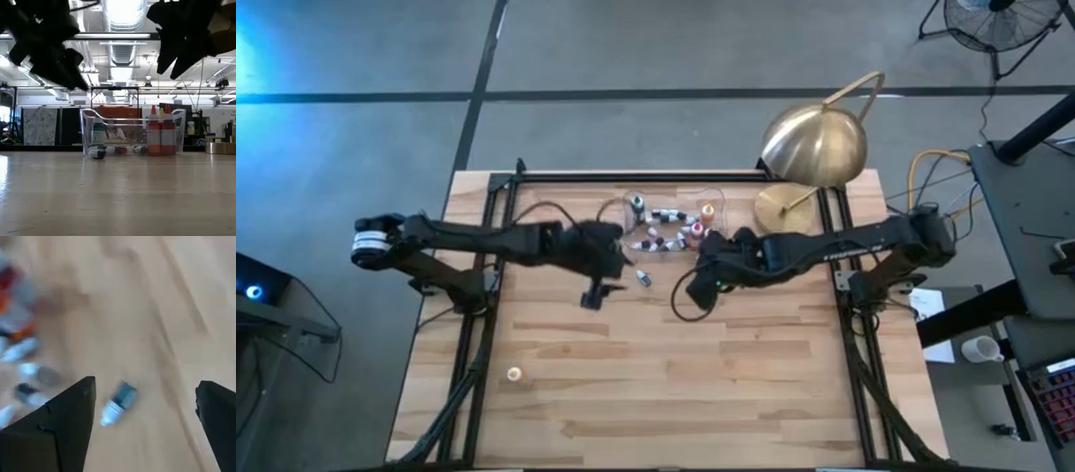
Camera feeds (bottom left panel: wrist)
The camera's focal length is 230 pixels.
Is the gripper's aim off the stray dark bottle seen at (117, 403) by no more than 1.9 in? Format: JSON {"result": false}
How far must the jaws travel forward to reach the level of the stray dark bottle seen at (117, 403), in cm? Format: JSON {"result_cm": 10}
